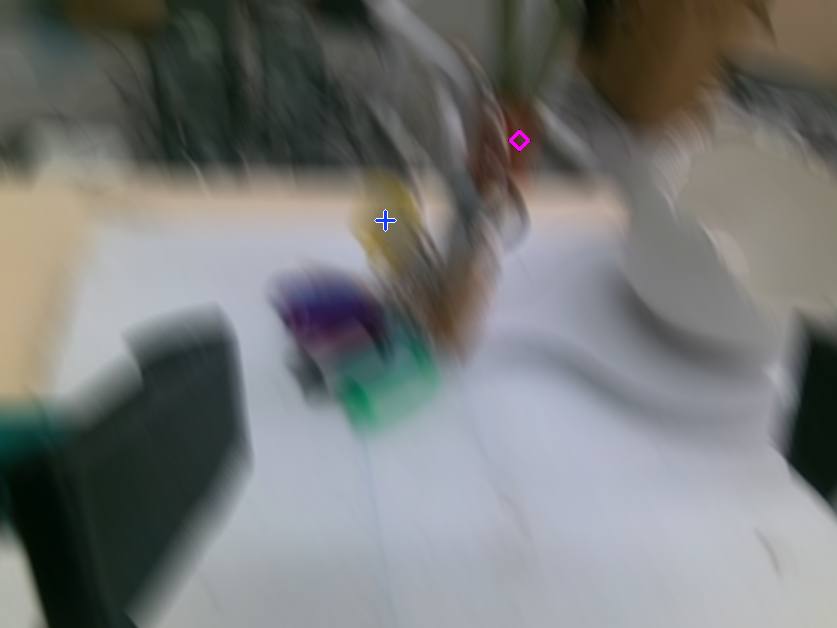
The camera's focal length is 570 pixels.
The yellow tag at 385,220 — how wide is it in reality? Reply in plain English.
That'd be about 2.4 cm.
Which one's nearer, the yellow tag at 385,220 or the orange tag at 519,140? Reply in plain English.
Pretty sure it's the orange tag.
